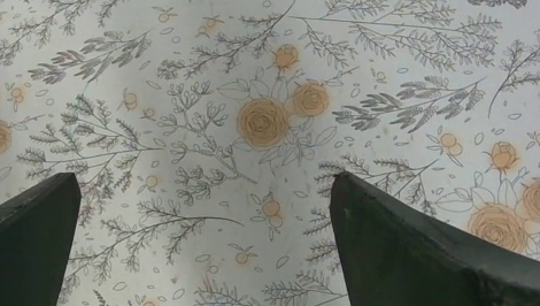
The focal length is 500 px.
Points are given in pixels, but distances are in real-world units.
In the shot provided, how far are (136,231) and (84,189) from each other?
5.4 cm

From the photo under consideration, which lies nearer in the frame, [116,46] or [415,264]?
[415,264]

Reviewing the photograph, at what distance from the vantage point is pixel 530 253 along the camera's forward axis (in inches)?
14.64

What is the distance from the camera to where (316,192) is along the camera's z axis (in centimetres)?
37.9

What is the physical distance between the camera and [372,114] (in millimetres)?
387

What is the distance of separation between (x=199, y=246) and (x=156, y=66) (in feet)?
0.484

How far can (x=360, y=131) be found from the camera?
1.264ft

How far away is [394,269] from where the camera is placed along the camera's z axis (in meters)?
0.104

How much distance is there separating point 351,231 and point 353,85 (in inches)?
10.64

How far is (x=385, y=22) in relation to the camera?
39.7 centimetres

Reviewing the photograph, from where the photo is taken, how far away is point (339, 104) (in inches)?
15.30

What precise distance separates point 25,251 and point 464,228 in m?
0.332

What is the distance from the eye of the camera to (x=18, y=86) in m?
0.394

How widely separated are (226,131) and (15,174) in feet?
0.579

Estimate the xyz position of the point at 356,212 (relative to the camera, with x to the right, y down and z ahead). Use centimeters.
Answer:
(2.1, 1.5, 12.9)

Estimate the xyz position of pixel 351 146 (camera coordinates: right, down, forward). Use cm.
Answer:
(5.9, -0.5, 38.4)

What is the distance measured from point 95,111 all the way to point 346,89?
0.656 ft

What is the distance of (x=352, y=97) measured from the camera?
1.276 feet

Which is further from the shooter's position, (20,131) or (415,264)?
(20,131)

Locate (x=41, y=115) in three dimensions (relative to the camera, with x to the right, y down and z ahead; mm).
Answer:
(-189, -30, 390)

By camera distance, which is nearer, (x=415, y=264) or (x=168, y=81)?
(x=415, y=264)
